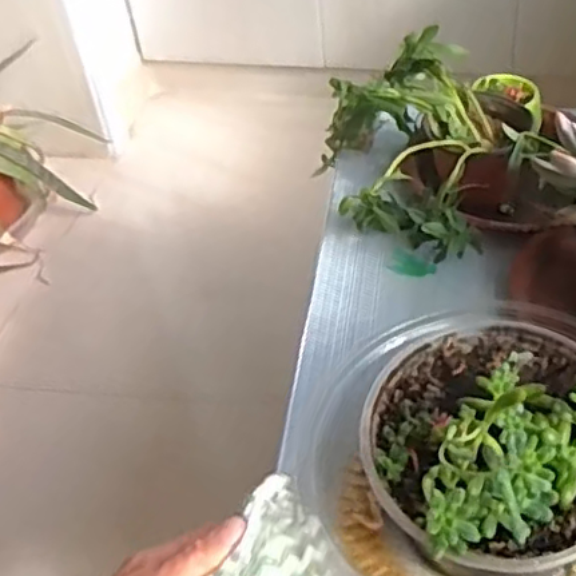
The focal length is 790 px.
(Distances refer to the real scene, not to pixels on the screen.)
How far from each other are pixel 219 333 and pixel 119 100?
22.96 inches

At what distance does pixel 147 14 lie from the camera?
177.2 centimetres

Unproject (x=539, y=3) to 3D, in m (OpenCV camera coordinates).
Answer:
(0.516, -0.590, 1.523)

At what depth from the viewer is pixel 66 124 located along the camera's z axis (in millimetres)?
1652

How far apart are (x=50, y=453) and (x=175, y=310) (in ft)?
2.25

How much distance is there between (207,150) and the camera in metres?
1.80

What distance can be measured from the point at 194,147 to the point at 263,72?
23.4cm

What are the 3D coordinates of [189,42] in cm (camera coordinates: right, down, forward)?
(-21.7, -55.7, 179.2)

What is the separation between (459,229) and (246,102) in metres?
1.25

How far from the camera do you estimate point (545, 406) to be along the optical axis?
46.4cm

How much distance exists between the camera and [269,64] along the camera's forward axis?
70.23 inches

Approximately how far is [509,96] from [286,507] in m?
0.47

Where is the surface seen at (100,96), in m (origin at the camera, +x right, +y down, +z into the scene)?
(-0.384, -0.409, 1.726)

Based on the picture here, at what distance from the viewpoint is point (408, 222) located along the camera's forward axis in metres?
0.69

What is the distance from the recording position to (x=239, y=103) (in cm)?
181.5

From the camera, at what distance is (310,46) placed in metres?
1.71

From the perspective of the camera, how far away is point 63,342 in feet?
4.54
